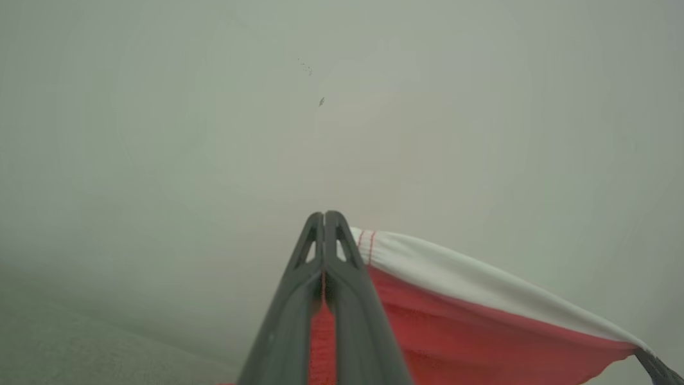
More than 20 centimetres between the camera and the spot at pixel (x=567, y=40)?
yes
How far off is the plain pale wall at pixel (x=164, y=98) from the spot at pixel (x=206, y=231)? Reply in plain English.
From the spot at pixel (x=206, y=231) to the plain pale wall at pixel (x=164, y=98) it is 15.7 centimetres.
Give the depth of the plain pale wall at pixel (x=164, y=98) relative to the camera. Reply in plain English.
Seen from the camera, the plain pale wall at pixel (x=164, y=98) lies at a depth of 32.1 centimetres.
In this picture, how far from the camera is the spot at pixel (x=151, y=272)? Reply in plain English.
The z-distance from the camera to the spot at pixel (x=151, y=272) is 36.3 centimetres.
Is the spot at pixel (x=526, y=49) nearer to the camera than the spot at pixel (x=126, y=268), or the other way round? Reply in plain English.
Of the spot at pixel (x=126, y=268) and the spot at pixel (x=526, y=49), the camera is closer to the spot at pixel (x=126, y=268).
Which of the two, the spot at pixel (x=206, y=231) or the spot at pixel (x=596, y=198), is further from the camera? Reply in plain English.
Comparing how far the spot at pixel (x=206, y=231) and the spot at pixel (x=596, y=198) are from the camera, the farther is the spot at pixel (x=596, y=198).
What is the depth value of the spot at pixel (x=503, y=107)? Reply in plain English.
The camera's distance to the spot at pixel (x=503, y=107) comes out to 43.6 centimetres.
